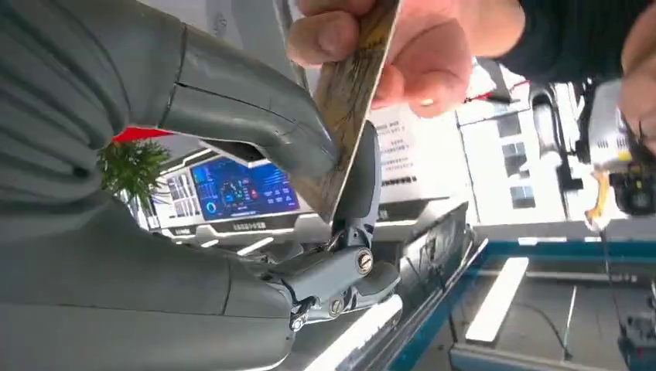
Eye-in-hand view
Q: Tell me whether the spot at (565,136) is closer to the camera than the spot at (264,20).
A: No.
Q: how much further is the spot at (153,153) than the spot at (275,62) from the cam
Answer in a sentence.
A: The gap is 1.4 metres.
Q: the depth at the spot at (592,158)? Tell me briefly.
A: Depth: 1.4 metres.
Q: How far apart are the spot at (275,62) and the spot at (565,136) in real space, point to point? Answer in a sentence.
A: They're about 1.4 metres apart.
